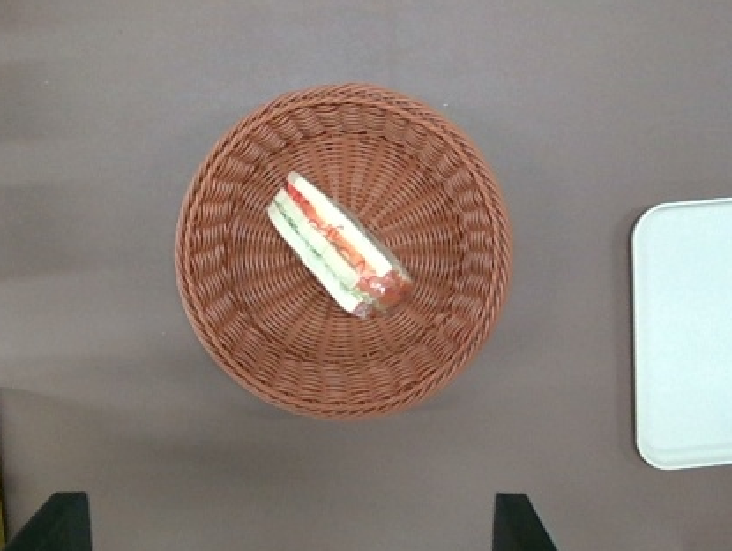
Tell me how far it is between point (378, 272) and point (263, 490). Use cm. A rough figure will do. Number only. 25
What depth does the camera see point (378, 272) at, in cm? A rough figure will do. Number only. 55
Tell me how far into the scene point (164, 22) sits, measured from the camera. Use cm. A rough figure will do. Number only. 59
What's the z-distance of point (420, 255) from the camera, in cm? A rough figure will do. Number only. 61
